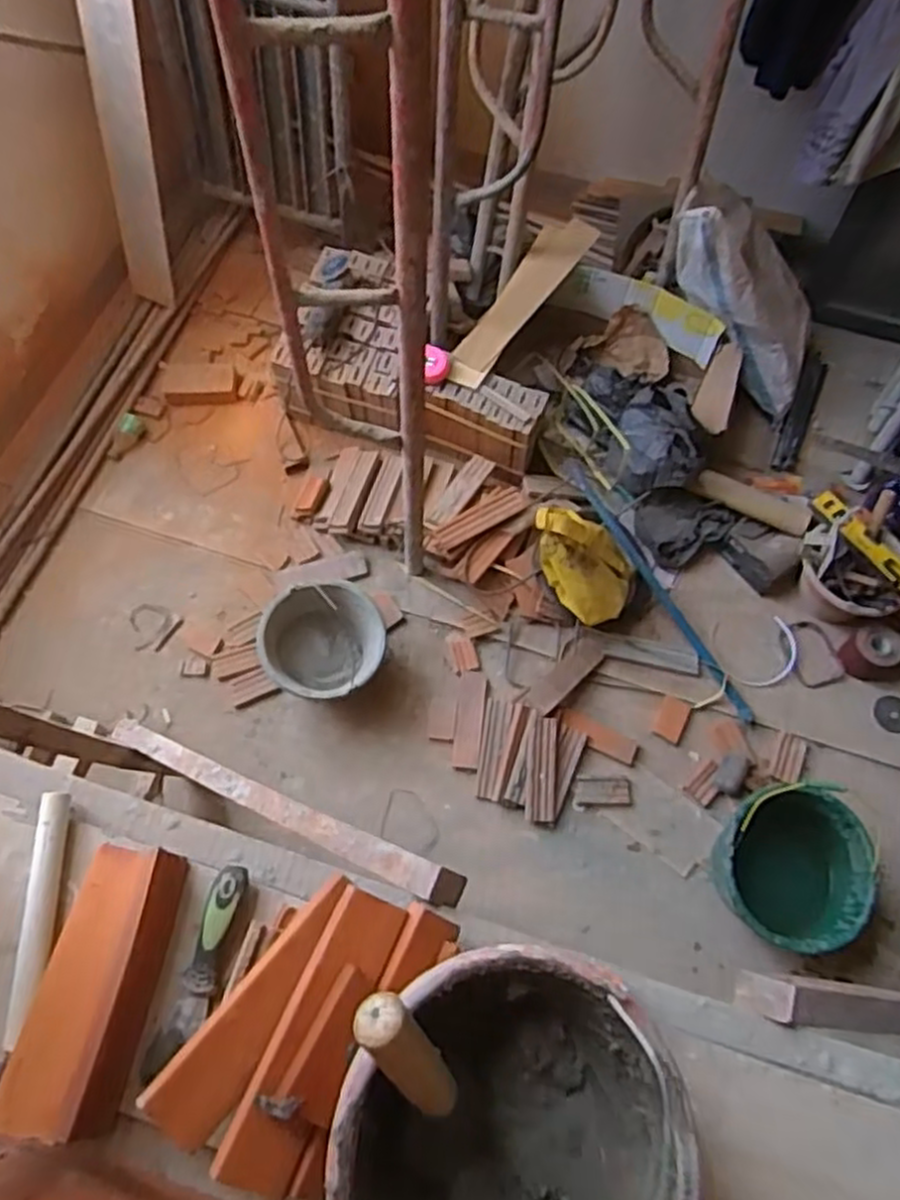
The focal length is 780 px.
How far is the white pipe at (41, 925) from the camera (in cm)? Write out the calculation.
Edges: (54, 792), (13, 1048)
Actual span ≈ 23.9 cm
Span in pixels = √((54 − 13)² + (1048 − 792)²) = 259 px
Distance = focal length × actual span ÷ span in pixels = 780 × 23.9 ÷ 259 = 72.0 cm
